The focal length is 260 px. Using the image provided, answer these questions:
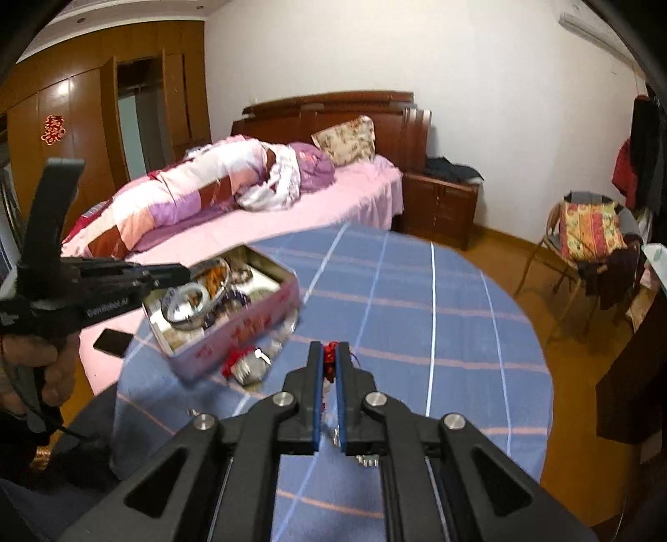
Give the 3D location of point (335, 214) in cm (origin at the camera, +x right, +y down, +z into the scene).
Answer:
(4.3, -28.8, 102.4)

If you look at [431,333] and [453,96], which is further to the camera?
[453,96]

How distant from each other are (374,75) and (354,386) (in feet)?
7.400

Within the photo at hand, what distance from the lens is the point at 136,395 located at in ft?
0.723

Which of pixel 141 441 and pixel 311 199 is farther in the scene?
pixel 311 199

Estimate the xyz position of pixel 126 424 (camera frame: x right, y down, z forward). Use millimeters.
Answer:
(-219, 154, 187)

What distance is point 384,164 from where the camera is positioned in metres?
1.633

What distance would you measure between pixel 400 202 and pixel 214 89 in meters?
2.739

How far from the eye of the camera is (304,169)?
3.959 ft

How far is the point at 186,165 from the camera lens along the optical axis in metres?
0.905

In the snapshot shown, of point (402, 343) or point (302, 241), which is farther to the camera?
point (302, 241)

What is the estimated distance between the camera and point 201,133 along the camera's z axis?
8.411 feet

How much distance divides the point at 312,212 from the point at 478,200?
1469mm

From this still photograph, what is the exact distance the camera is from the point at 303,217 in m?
0.991

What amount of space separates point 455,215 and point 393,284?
142.6cm

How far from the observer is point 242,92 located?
7.011 ft

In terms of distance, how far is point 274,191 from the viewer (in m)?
1.063

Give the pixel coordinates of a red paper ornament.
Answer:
[52, 129]
